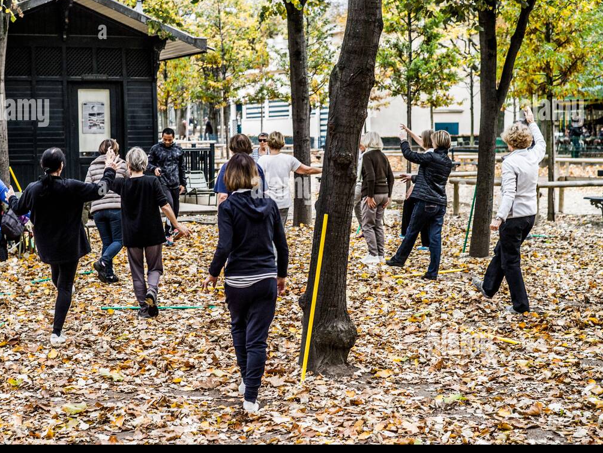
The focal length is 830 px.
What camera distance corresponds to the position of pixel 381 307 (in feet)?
30.7

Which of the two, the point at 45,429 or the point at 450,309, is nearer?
the point at 45,429

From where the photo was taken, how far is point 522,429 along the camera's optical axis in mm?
5609

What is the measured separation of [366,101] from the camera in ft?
21.3

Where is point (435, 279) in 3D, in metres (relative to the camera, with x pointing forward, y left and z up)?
(10.71, -1.72, -0.67)

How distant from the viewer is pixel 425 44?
27279 millimetres

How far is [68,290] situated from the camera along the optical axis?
26.3 feet

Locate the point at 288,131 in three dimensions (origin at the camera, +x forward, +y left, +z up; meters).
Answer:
(58.76, 0.94, 6.69)

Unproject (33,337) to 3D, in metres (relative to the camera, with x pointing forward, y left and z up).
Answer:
(8.30, 2.69, -1.12)

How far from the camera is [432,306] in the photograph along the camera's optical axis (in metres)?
9.33

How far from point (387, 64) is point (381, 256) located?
17.1 m

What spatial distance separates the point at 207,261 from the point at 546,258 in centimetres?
505

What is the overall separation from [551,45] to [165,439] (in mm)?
14238

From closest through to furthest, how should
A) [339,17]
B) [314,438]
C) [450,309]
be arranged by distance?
[314,438] < [450,309] < [339,17]

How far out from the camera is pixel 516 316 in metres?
8.75

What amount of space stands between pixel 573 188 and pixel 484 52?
52.5 feet

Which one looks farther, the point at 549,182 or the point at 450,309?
the point at 549,182

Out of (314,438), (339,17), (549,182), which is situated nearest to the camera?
(314,438)

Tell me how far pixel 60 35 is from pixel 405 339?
1254 centimetres

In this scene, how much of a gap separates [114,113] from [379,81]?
12164 mm

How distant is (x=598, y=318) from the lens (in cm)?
861

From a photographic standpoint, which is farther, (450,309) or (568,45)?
(568,45)

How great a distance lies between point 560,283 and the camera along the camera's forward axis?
10450 mm
